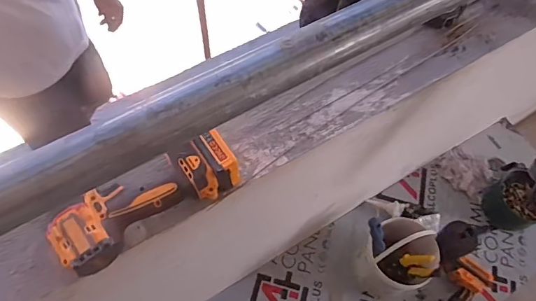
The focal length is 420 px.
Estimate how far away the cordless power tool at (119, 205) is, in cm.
53.4
